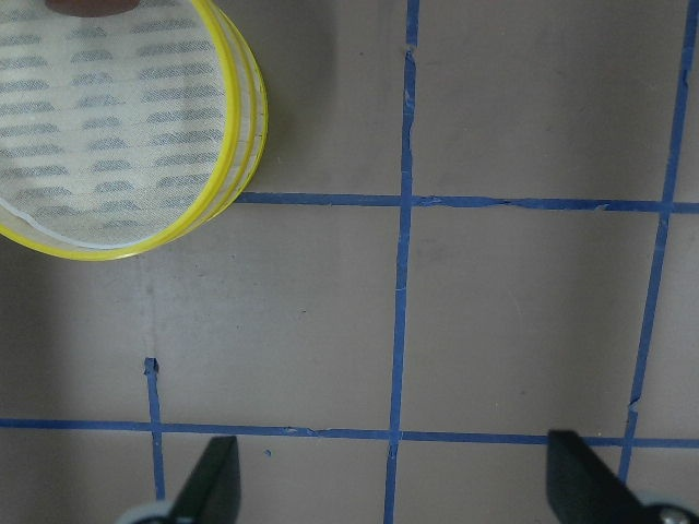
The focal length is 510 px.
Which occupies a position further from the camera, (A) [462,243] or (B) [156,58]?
(A) [462,243]

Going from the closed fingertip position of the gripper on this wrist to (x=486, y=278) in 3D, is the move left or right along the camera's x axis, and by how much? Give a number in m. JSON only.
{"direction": "right", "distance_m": 0.114}

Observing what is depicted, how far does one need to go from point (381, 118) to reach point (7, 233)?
0.31m

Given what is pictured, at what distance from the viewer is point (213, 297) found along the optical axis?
1.584 ft

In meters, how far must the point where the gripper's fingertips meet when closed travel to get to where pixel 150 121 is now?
0.31

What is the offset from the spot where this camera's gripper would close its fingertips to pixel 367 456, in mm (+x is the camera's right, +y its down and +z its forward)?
(5, 138, 354)

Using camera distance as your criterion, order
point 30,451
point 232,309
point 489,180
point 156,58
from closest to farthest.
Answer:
point 156,58
point 489,180
point 232,309
point 30,451

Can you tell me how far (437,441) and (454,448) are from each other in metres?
0.02

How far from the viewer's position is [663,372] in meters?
0.49

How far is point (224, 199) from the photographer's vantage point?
1.297 feet

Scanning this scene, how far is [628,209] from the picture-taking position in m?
0.46

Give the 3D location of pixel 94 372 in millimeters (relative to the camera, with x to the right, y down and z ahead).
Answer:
(-253, 108, 500)

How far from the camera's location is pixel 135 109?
37.0 centimetres

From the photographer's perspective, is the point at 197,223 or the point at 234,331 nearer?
the point at 197,223

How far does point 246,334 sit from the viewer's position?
0.49 meters

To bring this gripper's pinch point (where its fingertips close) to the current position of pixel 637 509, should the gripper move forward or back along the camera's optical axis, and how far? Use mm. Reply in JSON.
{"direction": "back", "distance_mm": 51}

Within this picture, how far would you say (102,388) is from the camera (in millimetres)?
503

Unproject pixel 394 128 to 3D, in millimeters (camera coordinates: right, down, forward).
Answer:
(39, -120, 447)

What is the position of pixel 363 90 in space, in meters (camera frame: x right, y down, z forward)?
(0.011, -0.151, 0.441)

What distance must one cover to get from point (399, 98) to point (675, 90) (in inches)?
9.31

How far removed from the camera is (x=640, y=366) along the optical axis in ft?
1.60

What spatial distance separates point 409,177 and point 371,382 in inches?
7.93

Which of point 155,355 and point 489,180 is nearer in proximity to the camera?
point 489,180

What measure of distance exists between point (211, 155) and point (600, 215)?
340 mm

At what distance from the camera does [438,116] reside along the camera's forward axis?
1.452 feet

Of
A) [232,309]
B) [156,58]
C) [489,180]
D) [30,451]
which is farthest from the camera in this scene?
[30,451]

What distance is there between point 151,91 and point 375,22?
0.635 feet
